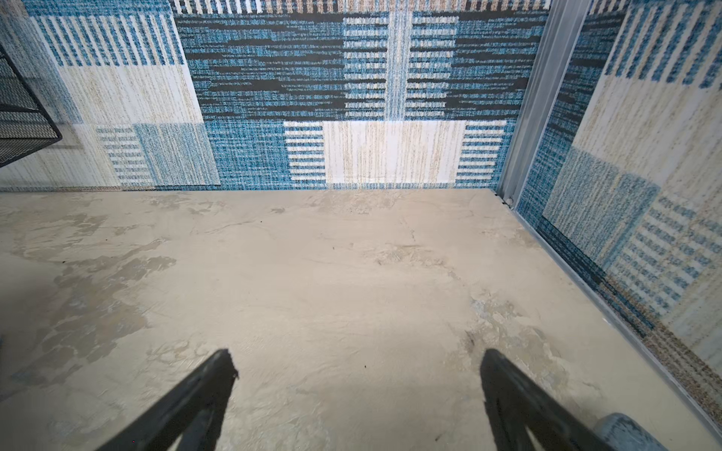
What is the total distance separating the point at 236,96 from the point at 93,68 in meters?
0.227

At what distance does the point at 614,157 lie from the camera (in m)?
0.305

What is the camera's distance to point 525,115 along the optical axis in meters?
0.431

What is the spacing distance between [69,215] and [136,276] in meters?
0.234

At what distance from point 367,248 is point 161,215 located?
0.330m

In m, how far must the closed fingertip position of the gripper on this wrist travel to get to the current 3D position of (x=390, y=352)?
0.142

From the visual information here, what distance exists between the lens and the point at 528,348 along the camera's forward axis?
22.4 cm

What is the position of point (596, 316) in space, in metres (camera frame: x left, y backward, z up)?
(-0.237, -0.251, -0.087)

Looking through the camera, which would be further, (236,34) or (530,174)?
(530,174)

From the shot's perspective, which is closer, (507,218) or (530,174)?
(507,218)

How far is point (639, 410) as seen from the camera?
7.33 inches

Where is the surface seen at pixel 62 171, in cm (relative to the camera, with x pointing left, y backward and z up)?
(56.9, -49.1, 9.1)

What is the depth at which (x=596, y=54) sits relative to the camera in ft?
1.066

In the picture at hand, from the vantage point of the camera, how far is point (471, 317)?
0.249 metres

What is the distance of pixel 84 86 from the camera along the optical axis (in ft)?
1.391

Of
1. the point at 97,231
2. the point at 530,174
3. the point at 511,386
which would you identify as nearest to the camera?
the point at 511,386

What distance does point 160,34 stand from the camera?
15.32 inches

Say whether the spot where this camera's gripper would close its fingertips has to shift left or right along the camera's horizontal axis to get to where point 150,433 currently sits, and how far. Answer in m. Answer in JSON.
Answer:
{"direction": "left", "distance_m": 0.048}

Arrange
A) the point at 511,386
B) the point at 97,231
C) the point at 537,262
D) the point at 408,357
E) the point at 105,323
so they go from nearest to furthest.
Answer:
the point at 511,386, the point at 408,357, the point at 105,323, the point at 537,262, the point at 97,231

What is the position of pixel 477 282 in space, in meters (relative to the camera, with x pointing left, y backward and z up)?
(-0.135, -0.285, -0.064)

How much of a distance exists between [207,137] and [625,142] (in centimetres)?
61.0

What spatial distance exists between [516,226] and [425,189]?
0.516ft

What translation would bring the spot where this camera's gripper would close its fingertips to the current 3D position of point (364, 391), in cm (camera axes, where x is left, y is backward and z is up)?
(-0.7, -10.2, -7.2)

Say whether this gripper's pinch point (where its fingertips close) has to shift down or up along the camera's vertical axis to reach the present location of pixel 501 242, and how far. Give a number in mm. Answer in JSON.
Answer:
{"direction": "up", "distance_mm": 25}

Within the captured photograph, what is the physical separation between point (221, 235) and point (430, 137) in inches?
14.88

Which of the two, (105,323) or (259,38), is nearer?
(105,323)

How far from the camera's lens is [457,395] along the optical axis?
19.4 cm
